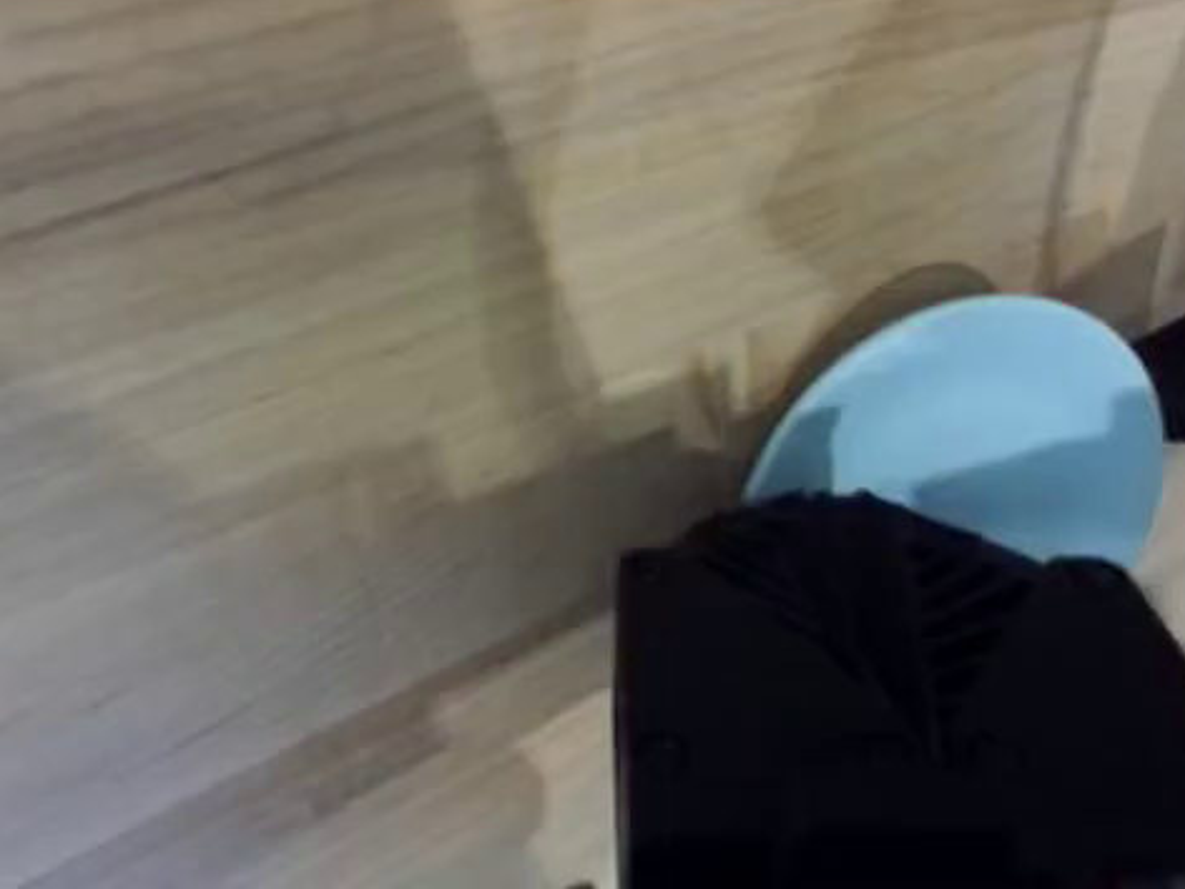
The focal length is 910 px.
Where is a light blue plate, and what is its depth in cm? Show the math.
Position in the image: (977, 415)
Endpoints: (815, 383), (1160, 452)
Apparent span = sqrt((1160 - 815)^2 + (452 - 383)^2) = 352 px
Real span: about 7.5 cm
Depth = focal length * real span / apparent span = 910 * 7.5 / 352 = 19.4 cm
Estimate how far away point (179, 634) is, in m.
0.139
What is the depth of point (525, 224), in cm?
14.6
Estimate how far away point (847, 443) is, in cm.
17.9
